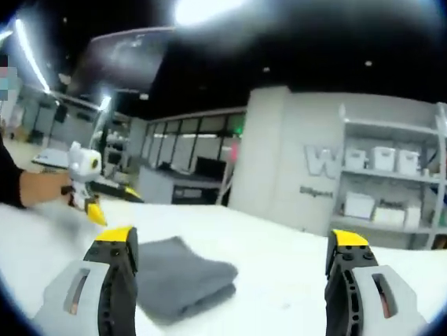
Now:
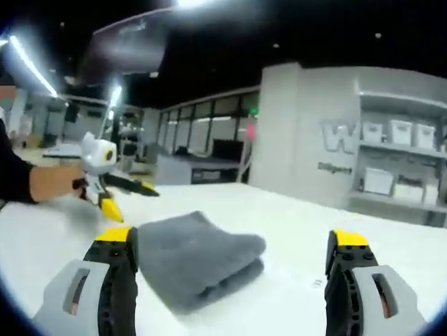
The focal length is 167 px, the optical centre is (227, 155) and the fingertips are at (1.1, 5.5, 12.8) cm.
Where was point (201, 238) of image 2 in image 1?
[180, 262]
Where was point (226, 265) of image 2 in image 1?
[202, 287]
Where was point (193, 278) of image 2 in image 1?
[173, 296]
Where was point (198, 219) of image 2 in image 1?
[177, 244]
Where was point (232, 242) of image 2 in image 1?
[208, 268]
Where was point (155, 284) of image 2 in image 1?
[139, 298]
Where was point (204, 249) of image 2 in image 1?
[183, 272]
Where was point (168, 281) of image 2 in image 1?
[150, 297]
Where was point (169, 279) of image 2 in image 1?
[151, 295]
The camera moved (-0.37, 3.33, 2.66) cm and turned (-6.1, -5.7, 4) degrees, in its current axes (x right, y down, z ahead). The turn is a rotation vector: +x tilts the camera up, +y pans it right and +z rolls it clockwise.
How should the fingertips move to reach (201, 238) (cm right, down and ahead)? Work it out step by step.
Same point in image 1: (180, 262)
Lens distortion: too large to triangulate
Estimated depth ≈ 26.2 cm
Right of the camera ≈ -4.5 cm
Down from the camera ≈ 14.4 cm
From the fingertips = (right, down, depth) - fingertips = (-4.5, 14.4, 26.2) - (1.1, 5.5, 12.8) = (-5.6, 8.9, 13.4) cm
Between the fingers? no
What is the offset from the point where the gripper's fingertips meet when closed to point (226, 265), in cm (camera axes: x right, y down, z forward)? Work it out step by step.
Same point in image 1: (202, 287)
Lens distortion: too large to triangulate
Estimated depth ≈ 18.7 cm
Right of the camera ≈ -0.1 cm
Down from the camera ≈ 14.6 cm
From the fingertips = (right, down, depth) - fingertips = (-0.1, 14.6, 18.7) - (1.1, 5.5, 12.8) = (-1.2, 9.1, 5.9) cm
Between the fingers? no
